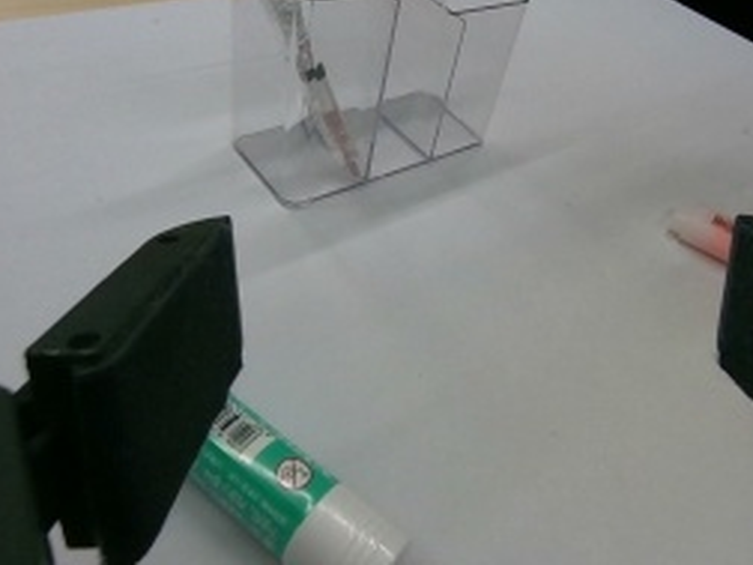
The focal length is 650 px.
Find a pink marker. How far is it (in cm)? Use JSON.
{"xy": [700, 228], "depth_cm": 32.3}
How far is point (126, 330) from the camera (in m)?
0.066
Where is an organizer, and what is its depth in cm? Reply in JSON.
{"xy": [375, 22], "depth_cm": 25.2}
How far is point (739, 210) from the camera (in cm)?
36.5
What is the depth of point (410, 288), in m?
0.270
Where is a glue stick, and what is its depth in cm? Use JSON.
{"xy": [300, 512], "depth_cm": 16.9}
